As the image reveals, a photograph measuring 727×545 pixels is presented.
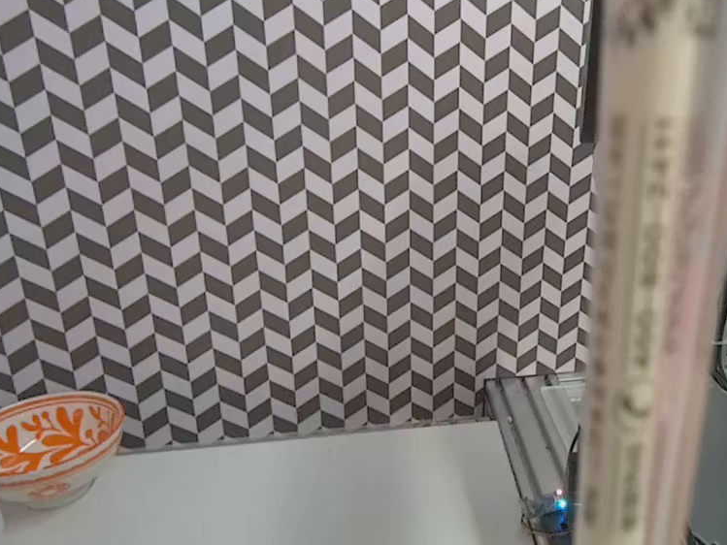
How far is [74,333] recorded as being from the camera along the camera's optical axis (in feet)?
2.378

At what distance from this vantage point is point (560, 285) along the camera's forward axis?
28.24 inches

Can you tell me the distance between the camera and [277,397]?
75.5cm

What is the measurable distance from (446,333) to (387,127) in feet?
0.733

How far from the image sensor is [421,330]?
0.733 meters

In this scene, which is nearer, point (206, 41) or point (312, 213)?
point (206, 41)

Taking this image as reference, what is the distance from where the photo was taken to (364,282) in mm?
713

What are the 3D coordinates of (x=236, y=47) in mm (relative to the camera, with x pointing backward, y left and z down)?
(-631, 102, -186)

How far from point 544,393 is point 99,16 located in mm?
529

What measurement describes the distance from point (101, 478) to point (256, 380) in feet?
0.503

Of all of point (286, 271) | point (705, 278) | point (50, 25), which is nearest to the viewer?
point (705, 278)

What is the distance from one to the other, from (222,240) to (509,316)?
0.304 m

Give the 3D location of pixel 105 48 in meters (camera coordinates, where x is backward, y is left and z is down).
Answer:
(-0.633, 0.203, -0.175)

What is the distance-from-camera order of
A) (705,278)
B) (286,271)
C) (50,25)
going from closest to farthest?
(705,278)
(50,25)
(286,271)

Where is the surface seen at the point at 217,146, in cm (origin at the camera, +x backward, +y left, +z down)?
(-66.3, 12.2, -10.7)

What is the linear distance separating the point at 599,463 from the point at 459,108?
0.620 metres

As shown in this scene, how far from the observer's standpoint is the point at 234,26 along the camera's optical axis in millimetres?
625

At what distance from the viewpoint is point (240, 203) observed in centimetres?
68.1

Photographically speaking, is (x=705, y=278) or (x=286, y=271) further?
(x=286, y=271)

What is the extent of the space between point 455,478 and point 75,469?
0.310m

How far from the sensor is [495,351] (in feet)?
2.447

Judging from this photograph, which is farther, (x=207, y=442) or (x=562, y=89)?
(x=207, y=442)

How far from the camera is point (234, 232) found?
692 millimetres
